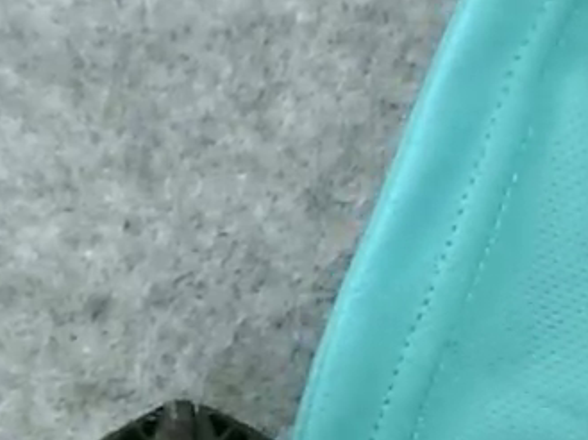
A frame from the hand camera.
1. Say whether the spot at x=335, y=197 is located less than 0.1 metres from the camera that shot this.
no
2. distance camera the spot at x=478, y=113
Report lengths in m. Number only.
0.12
